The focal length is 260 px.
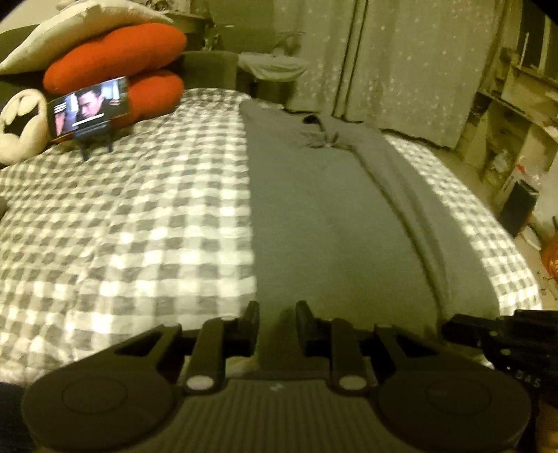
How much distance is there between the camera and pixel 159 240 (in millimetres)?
233

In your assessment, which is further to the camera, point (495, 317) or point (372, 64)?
point (372, 64)

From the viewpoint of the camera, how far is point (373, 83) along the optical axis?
1.609 metres

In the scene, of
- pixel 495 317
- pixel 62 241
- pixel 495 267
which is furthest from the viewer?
pixel 495 267

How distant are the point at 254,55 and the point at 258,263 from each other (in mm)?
1457

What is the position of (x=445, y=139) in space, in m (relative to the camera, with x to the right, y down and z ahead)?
(1.524, -0.955, 1.837)

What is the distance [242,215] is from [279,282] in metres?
0.096

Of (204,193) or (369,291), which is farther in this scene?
(204,193)

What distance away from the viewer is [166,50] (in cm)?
44.8

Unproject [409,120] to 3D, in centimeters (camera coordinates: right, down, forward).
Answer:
(110.3, -103.6, 177.0)

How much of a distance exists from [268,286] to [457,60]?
240.5cm

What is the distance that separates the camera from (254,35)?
1314 mm

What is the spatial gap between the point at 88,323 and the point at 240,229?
0.171 m

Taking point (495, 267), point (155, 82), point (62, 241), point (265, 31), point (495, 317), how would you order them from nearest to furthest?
point (495, 317)
point (62, 241)
point (495, 267)
point (155, 82)
point (265, 31)

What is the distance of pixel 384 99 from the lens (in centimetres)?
167.6

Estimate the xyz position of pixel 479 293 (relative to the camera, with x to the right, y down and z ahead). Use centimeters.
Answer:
(22.5, 5.2, 22.2)

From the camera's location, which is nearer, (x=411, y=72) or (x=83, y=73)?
(x=83, y=73)

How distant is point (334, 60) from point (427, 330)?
1.998m

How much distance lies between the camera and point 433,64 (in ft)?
4.594

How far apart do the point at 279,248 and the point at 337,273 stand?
5.8 cm

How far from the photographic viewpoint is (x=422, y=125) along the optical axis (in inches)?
70.12

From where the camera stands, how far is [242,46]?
1.344 metres

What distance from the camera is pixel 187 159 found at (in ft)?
1.133
